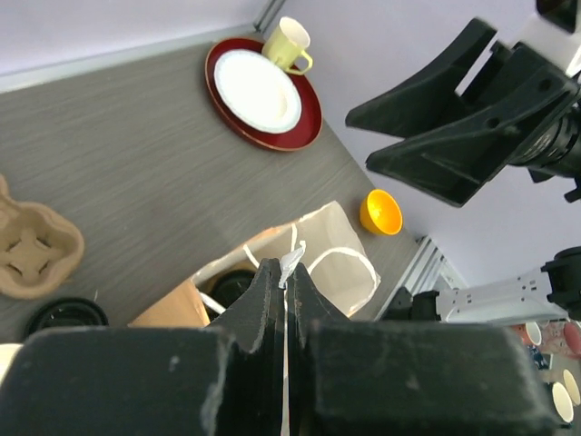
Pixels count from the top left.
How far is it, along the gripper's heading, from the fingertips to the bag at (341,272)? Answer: approx. 5.9 inches
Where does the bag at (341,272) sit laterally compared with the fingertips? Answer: right by 2.6 inches
